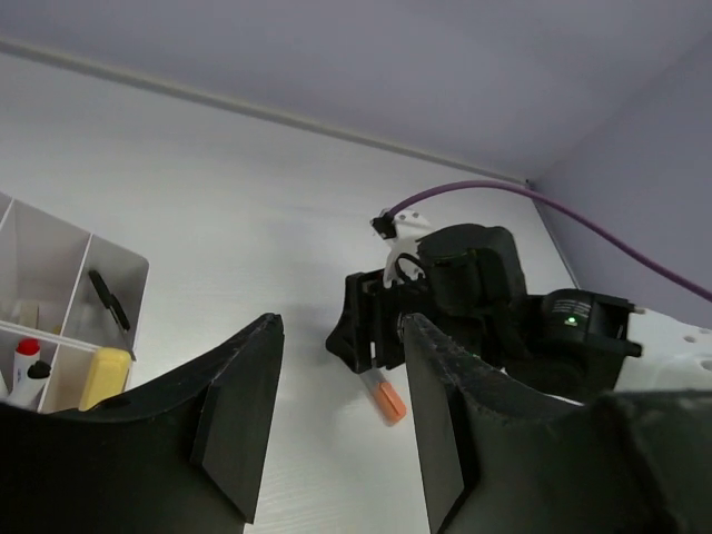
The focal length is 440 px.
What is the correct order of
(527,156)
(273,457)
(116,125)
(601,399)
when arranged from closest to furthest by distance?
(601,399) → (273,457) → (116,125) → (527,156)

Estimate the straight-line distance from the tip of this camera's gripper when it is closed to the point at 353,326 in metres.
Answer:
0.283

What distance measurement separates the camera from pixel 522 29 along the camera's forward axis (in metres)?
0.661

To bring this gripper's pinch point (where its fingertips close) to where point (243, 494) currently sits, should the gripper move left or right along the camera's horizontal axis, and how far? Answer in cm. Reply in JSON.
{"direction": "left", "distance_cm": 2.1}

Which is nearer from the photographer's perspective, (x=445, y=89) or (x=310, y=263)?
(x=310, y=263)

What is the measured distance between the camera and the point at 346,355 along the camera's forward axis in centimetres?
46.6

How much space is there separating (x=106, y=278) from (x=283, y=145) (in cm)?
34.4

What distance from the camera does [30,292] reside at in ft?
1.205

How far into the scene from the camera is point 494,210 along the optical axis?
0.846 m

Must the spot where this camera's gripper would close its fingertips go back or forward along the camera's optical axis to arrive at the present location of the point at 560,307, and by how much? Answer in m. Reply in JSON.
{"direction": "forward", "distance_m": 0.181}

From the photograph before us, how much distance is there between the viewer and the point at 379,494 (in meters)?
0.440

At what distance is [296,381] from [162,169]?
29.5 centimetres

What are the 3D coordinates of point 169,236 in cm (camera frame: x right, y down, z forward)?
(-20.7, -4.0, 47.3)

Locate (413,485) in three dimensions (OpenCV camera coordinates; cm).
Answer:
(5.8, 22.7, 46.4)

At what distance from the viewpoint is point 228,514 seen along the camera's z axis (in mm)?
91

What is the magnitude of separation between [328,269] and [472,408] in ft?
1.633

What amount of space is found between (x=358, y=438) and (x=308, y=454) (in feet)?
0.197

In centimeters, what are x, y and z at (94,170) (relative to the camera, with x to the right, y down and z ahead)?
(-28.8, -11.1, 46.8)

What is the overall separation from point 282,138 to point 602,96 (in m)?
0.619

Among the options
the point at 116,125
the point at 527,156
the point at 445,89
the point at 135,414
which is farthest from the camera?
the point at 527,156

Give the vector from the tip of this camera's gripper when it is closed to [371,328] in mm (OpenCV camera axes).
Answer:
(17, 38, 276)

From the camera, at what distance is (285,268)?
0.527 metres

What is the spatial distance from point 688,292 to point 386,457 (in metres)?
0.622

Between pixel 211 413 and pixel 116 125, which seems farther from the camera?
pixel 116 125

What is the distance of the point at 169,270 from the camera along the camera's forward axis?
45.2cm

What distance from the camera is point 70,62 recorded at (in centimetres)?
53.9

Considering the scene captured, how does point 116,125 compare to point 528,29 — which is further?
point 528,29
